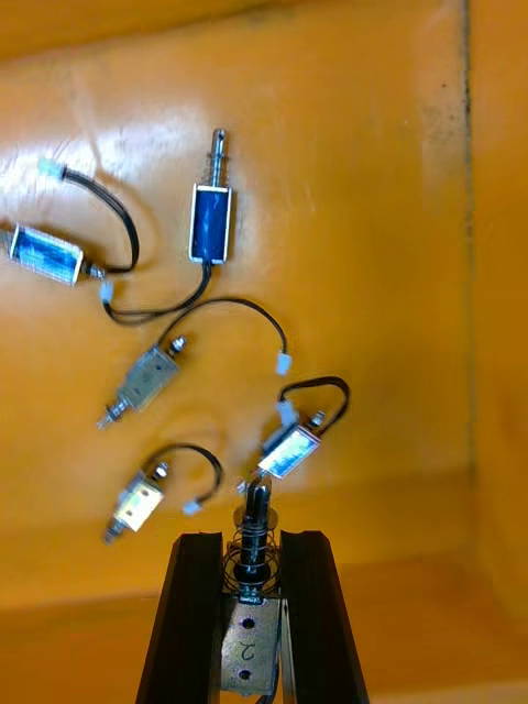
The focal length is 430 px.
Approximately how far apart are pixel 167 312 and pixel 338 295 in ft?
0.254

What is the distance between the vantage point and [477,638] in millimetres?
194

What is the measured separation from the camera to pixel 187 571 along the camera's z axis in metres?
0.087

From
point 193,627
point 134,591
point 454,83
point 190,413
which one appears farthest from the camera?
point 134,591

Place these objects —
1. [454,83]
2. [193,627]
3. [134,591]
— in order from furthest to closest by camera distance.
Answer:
[134,591]
[454,83]
[193,627]

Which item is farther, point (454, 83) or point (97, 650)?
point (97, 650)

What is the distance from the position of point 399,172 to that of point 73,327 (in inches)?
6.28

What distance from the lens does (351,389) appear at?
0.208m

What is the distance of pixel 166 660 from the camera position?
6.9 centimetres

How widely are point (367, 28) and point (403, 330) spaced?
12.4 cm

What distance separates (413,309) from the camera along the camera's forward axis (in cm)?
19.6

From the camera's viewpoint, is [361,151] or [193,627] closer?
[193,627]

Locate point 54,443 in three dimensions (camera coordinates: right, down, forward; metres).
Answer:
(-0.101, 0.052, 0.217)

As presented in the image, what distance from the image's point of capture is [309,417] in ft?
0.695

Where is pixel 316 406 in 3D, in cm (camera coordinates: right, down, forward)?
(3.0, 3.2, 21.0)

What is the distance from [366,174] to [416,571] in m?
0.204

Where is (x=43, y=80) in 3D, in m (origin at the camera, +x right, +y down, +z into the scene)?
(-0.084, -0.104, 0.171)

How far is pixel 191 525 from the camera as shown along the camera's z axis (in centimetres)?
23.1

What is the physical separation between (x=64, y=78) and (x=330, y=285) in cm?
13.8

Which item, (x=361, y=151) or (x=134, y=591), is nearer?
(x=361, y=151)

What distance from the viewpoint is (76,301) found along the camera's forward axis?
0.196 metres

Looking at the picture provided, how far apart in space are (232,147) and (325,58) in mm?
49

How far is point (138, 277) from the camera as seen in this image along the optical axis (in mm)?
193
